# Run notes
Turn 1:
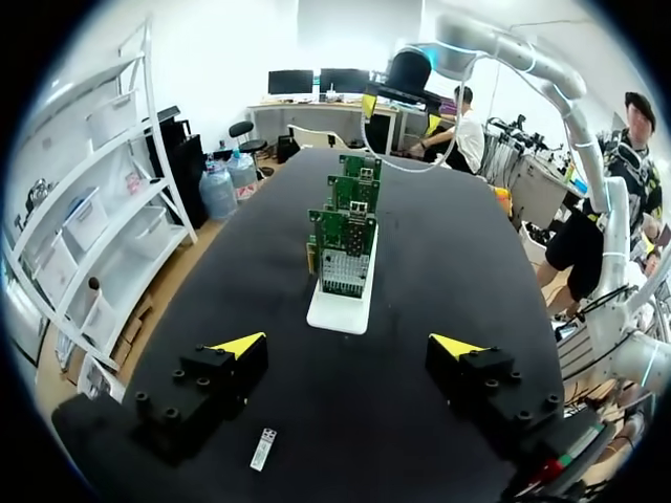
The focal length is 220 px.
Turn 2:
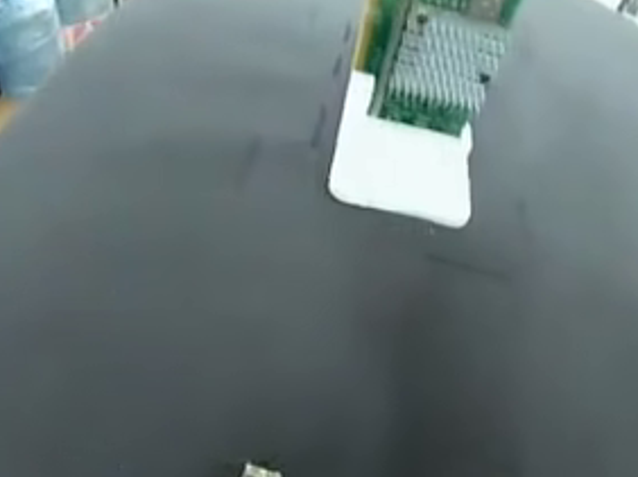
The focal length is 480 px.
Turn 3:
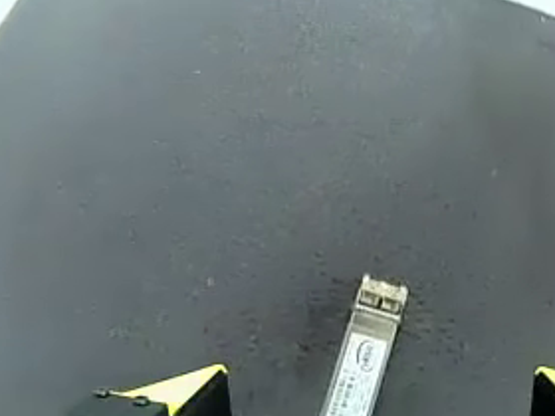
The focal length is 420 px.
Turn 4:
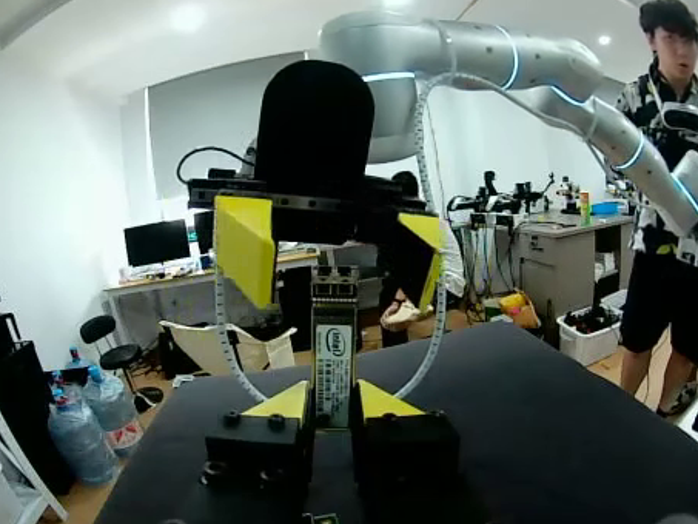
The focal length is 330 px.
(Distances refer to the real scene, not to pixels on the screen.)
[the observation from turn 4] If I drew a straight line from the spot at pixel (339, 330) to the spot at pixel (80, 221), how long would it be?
2.70 metres
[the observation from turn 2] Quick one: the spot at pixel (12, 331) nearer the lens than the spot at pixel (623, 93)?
yes
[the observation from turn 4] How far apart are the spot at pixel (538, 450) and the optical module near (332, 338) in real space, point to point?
0.33 metres
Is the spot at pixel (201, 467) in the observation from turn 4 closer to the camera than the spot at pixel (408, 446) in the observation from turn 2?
no
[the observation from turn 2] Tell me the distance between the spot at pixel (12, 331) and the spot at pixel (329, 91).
0.25 metres
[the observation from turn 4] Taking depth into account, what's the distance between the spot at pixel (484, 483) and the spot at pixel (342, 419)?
0.27 metres
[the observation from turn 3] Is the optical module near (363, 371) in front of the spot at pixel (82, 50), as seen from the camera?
yes
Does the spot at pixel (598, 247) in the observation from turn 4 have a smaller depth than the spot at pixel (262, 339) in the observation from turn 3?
no
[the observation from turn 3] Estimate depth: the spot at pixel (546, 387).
0.08 metres
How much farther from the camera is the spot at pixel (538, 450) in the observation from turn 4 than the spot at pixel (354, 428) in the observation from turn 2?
0.09 metres
